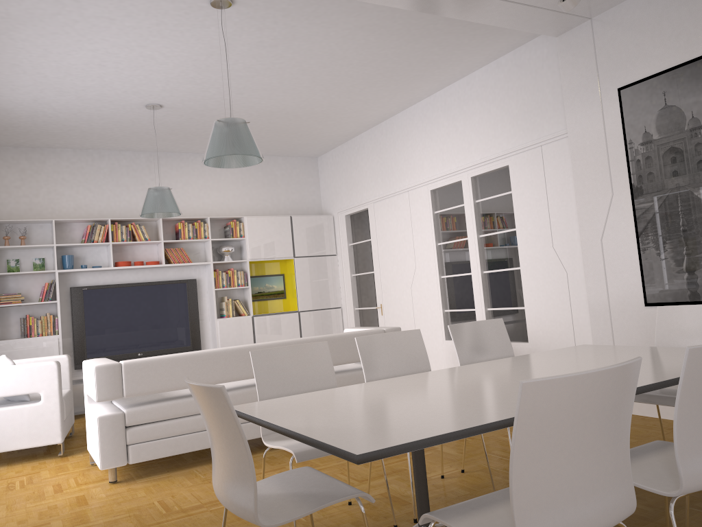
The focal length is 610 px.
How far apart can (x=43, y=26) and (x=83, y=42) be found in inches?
14.9

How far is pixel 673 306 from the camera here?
3762 mm

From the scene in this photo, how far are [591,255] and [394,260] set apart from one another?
3338mm

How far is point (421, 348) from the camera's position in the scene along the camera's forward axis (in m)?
3.80

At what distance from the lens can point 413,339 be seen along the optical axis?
382cm

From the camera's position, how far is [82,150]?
329 inches

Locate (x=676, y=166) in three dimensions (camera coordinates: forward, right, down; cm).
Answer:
(455, 244, -63)

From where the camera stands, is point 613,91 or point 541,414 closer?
point 541,414

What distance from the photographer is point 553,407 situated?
1.57 metres

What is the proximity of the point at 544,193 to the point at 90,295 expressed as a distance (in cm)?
585

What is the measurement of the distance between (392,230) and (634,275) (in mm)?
3793

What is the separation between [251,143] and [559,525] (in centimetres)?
348

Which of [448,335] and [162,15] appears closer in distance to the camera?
[162,15]

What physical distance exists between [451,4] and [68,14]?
2921mm

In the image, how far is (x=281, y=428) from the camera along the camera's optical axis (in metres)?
2.23

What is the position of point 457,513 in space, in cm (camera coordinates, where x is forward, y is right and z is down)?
(188, 33, 81)

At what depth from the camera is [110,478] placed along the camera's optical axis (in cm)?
432

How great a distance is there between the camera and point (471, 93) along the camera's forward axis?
6.76 metres

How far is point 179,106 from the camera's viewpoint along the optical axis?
22.8ft

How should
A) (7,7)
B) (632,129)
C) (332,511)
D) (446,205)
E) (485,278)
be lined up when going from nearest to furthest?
(332,511), (7,7), (632,129), (485,278), (446,205)

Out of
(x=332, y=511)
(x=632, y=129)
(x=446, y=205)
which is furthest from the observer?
(x=446, y=205)

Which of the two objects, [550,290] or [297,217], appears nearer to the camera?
[550,290]

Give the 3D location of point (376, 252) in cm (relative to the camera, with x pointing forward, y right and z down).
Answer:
(862, 36, 2)
